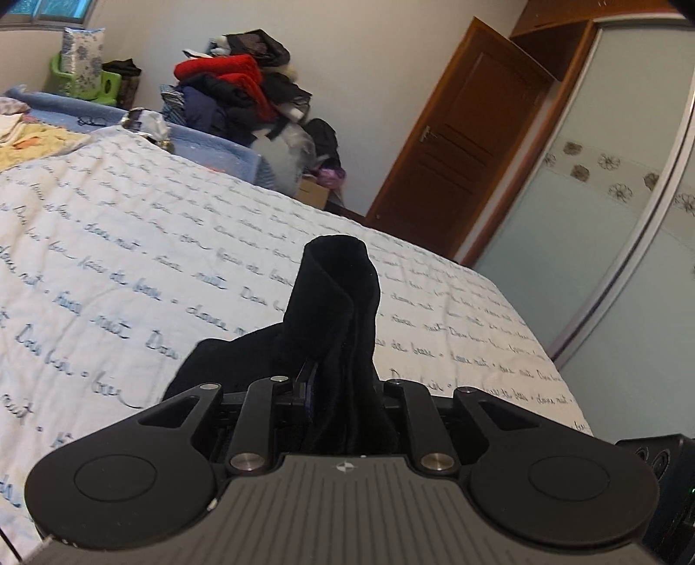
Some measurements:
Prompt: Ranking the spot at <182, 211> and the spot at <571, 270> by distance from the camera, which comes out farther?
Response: Depth comparison of the spot at <182, 211> and the spot at <571, 270>: the farther is the spot at <571, 270>.

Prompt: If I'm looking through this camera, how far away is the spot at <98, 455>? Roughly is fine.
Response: The camera depth at the spot at <98, 455> is 0.05 m.

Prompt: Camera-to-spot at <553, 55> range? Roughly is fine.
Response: The depth of the spot at <553, 55> is 1.78 m.

